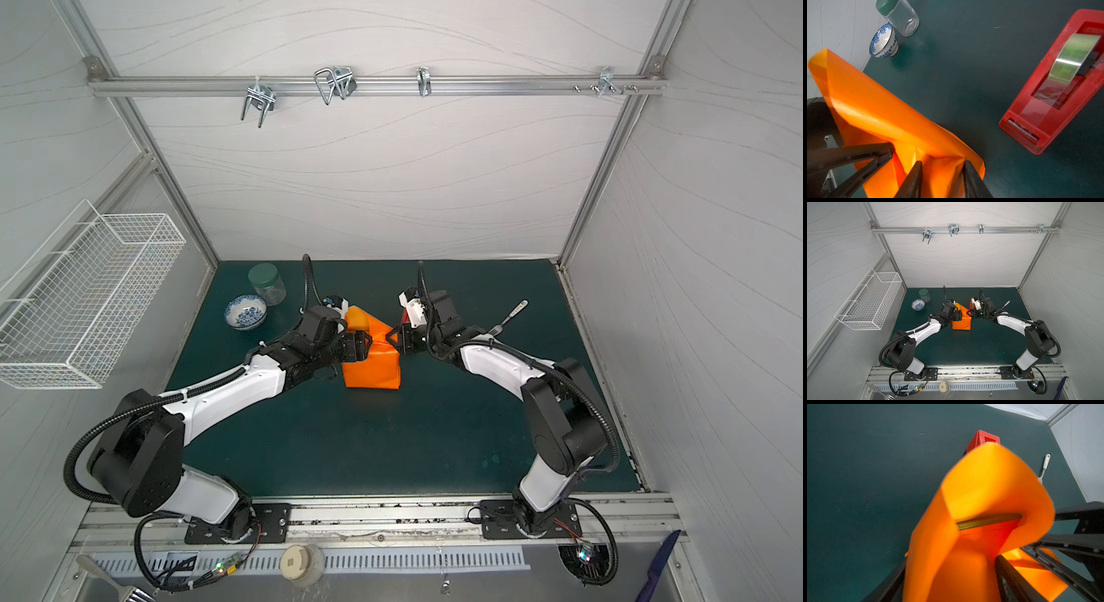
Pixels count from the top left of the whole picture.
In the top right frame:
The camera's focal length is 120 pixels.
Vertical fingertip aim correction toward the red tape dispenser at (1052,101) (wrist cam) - Up.
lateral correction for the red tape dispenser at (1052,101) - Right.
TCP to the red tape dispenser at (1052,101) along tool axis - 5 centimeters.
